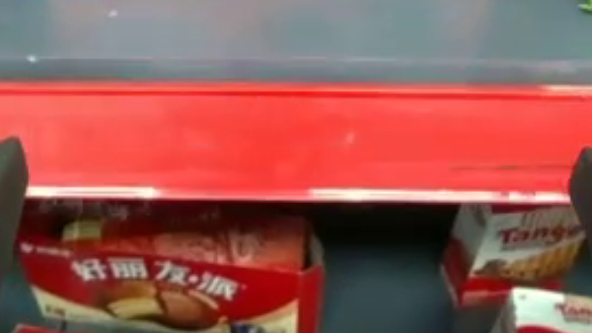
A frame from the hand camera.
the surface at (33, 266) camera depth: 60.3cm
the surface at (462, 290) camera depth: 66.6cm
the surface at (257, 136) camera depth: 24.9cm
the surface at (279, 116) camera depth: 24.7cm
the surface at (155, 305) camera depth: 61.8cm
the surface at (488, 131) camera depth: 25.2cm
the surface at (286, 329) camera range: 61.7cm
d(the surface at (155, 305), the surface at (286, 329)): 11.6cm
